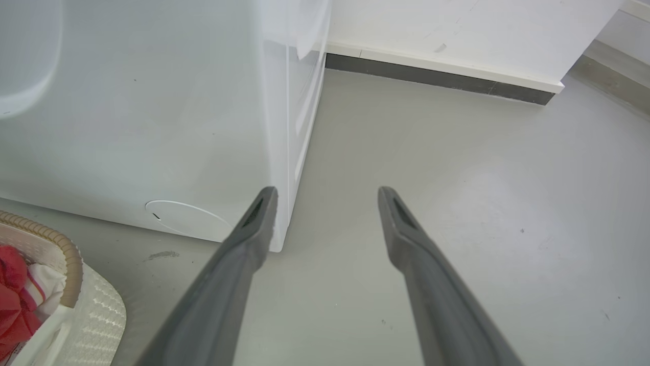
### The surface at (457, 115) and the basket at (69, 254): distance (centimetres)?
Around 79.4 cm.

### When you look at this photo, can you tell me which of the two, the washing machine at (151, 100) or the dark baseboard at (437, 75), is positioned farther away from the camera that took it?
The dark baseboard is deeper.

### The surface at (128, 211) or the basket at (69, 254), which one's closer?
The basket at (69, 254) is closer.

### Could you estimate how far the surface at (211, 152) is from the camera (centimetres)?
I'd estimate 20.8 cm.

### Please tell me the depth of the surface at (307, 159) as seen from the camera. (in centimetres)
It's 54.1 cm away.

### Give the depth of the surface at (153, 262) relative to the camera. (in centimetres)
The surface at (153, 262) sits about 37.4 cm away.

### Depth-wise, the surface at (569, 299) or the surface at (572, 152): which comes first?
Should be the surface at (569, 299).

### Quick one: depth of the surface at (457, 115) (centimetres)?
Around 68.0 cm.

